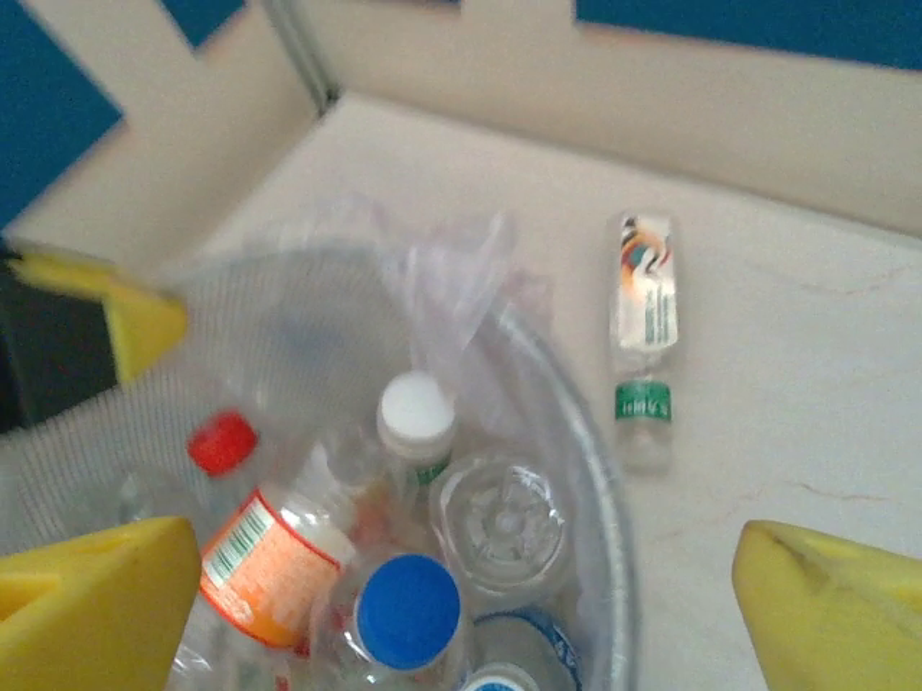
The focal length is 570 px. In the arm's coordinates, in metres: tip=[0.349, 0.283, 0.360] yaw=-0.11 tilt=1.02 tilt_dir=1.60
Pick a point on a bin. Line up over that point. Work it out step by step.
Bin: at (588, 446)
Where the gripper would land: (550, 624)
Error right in the picture ≈ 0.022 m
Error up in the picture ≈ 0.041 m
Picture right, in the arm's axes = (cos(yaw), sin(yaw)) = (cos(-0.11), sin(-0.11)) = (0.994, -0.110)
Picture up, in the arm's axes = (-sin(yaw), cos(yaw)) = (0.110, 0.994)
Move = error right × picture right + error up × picture up = 0.022 × (0.994, -0.110) + 0.041 × (0.110, 0.994) = (0.026, 0.038) m
New position = tip + move = (0.349, 0.283) + (0.026, 0.038) = (0.375, 0.321) m
Length of the move = √(0.026² + 0.038²) = 0.046 m
Lined up to begin with (within 0.02 m)? 0.046 ≥ 0.02, so no
